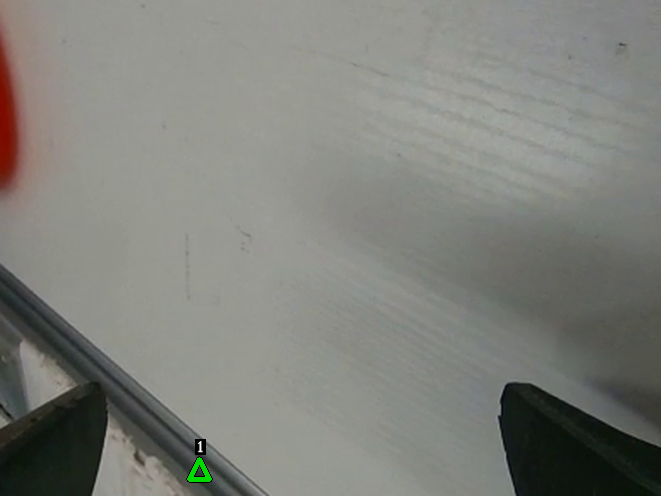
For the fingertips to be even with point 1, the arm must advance 0.070 metres.
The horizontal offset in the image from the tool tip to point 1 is 0.050 metres left.
